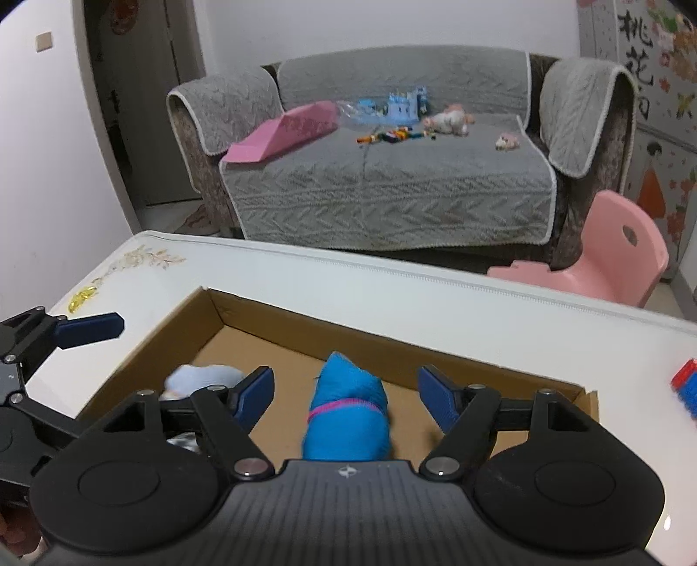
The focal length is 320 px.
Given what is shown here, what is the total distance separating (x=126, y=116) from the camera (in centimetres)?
169.5

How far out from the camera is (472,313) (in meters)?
0.291

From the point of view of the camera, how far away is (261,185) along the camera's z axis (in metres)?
1.094

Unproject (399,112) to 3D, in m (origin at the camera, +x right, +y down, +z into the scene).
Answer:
(0.212, -0.730, 1.121)

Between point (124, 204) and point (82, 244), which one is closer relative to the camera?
point (82, 244)

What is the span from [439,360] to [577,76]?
89.5 cm

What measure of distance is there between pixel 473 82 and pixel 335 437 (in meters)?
1.387

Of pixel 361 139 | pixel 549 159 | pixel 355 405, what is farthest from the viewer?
pixel 361 139

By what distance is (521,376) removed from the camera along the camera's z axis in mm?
183

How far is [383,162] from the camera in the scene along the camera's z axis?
912 mm

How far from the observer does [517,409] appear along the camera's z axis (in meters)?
0.081

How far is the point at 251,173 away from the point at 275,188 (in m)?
0.111

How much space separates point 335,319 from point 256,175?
943 mm

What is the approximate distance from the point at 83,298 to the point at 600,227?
38.49 inches

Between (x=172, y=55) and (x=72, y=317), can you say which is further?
(x=172, y=55)

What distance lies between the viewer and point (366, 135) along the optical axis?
1.037m

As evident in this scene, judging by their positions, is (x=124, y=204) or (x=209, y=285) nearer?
(x=209, y=285)

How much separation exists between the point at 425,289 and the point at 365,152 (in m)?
0.784

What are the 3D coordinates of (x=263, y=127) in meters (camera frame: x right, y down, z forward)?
(-0.347, -0.717, 1.211)

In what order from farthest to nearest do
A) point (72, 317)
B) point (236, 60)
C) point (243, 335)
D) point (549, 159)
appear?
1. point (236, 60)
2. point (549, 159)
3. point (72, 317)
4. point (243, 335)

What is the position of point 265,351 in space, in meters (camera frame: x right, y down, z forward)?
(-0.071, 0.048, 0.282)

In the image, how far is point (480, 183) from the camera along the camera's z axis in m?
0.805

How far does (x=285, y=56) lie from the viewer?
1350 millimetres
